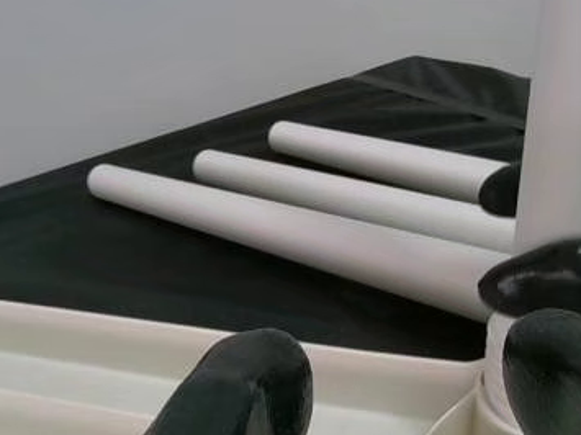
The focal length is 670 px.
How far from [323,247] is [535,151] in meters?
0.154

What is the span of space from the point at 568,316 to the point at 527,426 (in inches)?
0.69

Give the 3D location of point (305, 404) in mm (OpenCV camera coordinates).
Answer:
(2, 28, 95)

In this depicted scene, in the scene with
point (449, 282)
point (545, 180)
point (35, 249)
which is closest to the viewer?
point (545, 180)

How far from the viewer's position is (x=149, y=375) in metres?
0.304

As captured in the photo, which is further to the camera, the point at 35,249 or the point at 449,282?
the point at 35,249

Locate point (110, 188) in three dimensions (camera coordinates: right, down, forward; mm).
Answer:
(-121, -18, 467)

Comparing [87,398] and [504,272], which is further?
[87,398]

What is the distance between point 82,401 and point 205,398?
0.237 m

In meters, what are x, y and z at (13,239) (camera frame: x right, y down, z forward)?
(-0.181, 0.016, 0.455)

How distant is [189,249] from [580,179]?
271 mm

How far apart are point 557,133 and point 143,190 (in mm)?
309

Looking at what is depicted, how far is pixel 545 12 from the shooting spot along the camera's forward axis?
181mm

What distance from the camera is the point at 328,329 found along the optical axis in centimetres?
31.6

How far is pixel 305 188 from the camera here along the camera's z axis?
41.8 centimetres

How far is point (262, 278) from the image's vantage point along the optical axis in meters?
0.367

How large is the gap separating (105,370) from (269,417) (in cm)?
24.9

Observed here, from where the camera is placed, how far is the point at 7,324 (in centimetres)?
33.5

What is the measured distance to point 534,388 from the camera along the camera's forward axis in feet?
0.287

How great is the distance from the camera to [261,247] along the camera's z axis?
36.6 centimetres

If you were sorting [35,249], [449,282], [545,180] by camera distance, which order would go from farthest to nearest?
1. [35,249]
2. [449,282]
3. [545,180]

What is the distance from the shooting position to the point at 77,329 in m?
0.318

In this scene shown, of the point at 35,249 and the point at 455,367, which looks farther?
the point at 35,249
